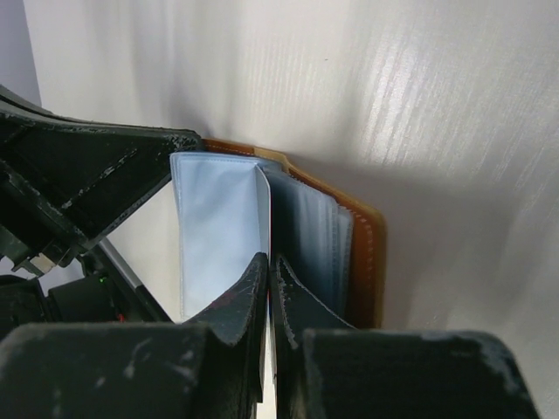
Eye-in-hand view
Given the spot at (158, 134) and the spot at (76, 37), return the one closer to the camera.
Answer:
The spot at (158, 134).
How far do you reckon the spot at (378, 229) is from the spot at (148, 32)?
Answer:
7.8 inches.
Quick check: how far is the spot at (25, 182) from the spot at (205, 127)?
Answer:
3.7 inches.
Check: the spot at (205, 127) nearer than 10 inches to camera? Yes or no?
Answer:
Yes.
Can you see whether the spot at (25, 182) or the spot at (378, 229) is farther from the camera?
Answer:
The spot at (25, 182).
